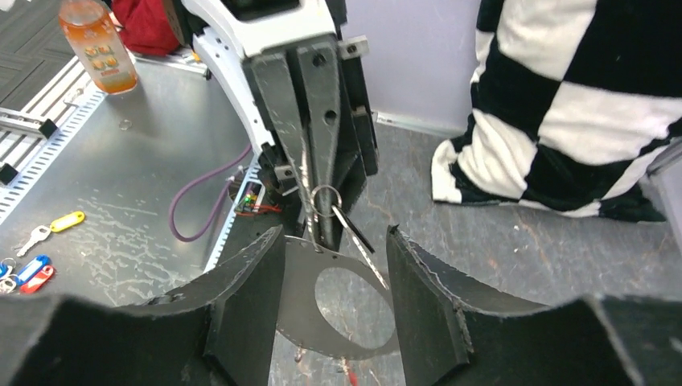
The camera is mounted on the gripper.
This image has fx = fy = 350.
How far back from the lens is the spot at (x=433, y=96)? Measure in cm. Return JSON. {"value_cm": 76}
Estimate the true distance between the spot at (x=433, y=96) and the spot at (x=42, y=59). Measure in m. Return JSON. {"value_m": 2.07}
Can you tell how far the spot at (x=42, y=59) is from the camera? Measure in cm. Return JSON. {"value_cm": 178}
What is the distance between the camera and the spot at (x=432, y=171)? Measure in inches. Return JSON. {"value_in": 27}
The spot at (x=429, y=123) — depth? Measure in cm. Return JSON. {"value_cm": 76}
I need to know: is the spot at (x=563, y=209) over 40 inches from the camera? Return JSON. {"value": false}
